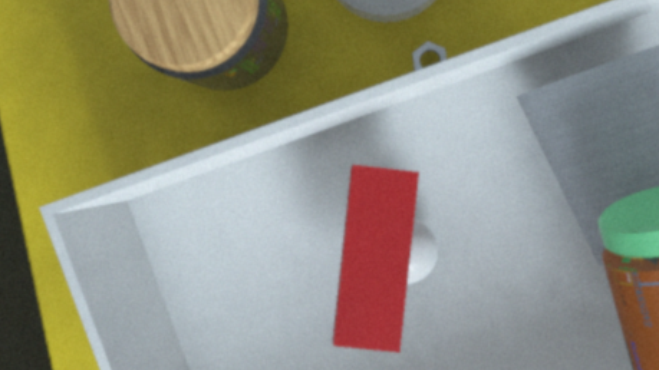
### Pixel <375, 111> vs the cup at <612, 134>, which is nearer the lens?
The cup at <612, 134>

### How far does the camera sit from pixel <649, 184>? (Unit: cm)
Approximately 44.2 centimeters

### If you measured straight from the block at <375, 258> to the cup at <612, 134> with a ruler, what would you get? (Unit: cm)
Approximately 14.0 centimeters

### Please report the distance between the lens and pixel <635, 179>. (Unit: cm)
Approximately 44.2 centimeters

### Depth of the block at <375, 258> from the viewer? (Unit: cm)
Approximately 47.0 centimeters

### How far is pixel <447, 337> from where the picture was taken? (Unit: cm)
Approximately 53.0 centimeters

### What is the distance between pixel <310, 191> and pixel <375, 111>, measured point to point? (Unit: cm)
Approximately 6.3 centimeters

